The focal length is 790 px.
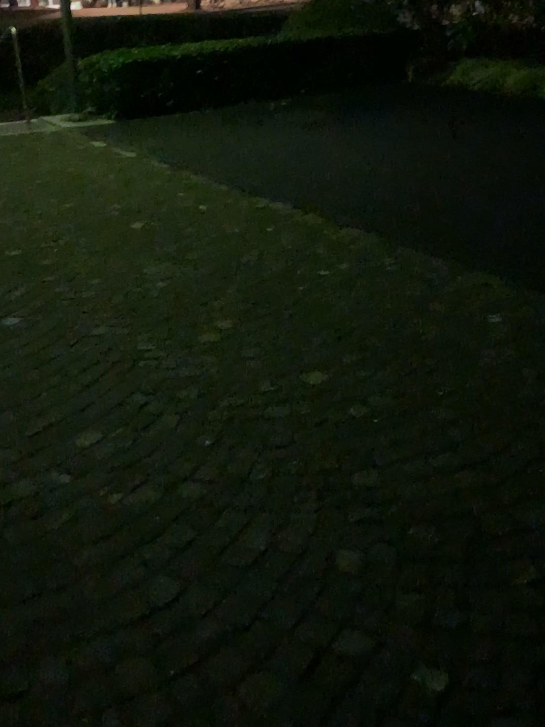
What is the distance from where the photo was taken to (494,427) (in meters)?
2.83

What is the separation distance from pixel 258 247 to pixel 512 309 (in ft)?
5.09

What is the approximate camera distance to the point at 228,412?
9.67ft

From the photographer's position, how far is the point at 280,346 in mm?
3440

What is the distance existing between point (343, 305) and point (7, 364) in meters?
1.57

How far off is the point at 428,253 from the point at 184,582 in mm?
2854

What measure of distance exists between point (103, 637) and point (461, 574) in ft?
3.12

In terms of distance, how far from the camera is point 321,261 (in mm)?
4380

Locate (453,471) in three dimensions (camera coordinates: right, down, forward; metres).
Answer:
(0.60, 0.35, 2.59)

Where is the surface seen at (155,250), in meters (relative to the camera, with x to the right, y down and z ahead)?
(-0.68, -0.66, 4.56)

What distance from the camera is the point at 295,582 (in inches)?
84.9

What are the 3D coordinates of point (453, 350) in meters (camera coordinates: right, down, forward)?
(0.79, -0.06, 3.39)

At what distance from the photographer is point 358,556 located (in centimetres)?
224

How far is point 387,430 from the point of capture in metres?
2.82

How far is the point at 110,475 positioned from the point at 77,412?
17.4 inches

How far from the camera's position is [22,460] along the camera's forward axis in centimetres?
269

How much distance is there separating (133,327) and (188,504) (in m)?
1.36

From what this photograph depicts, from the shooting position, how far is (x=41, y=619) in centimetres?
205
